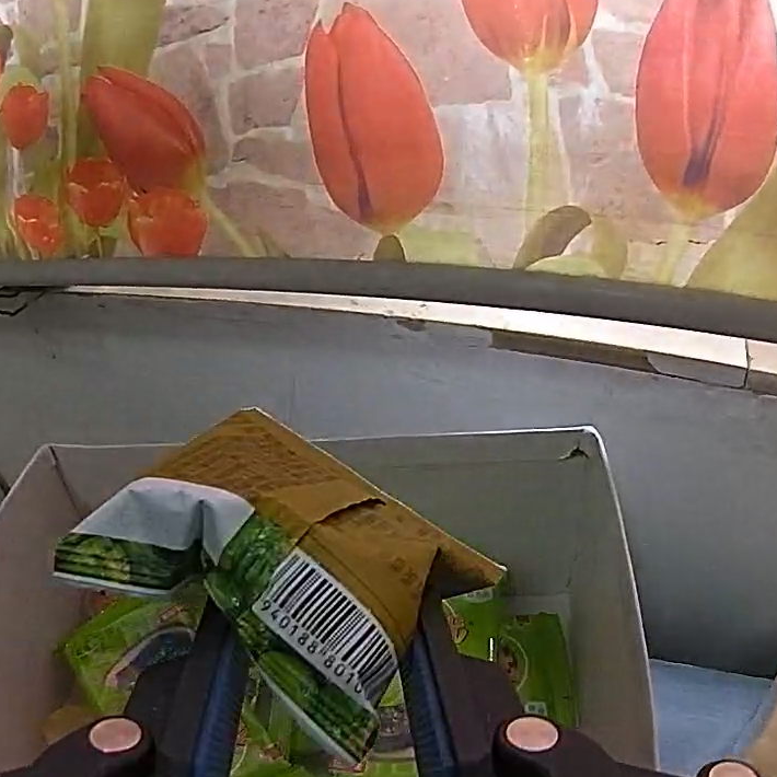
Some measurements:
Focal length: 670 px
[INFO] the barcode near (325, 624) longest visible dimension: 1 in.
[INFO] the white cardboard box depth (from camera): 12 in.
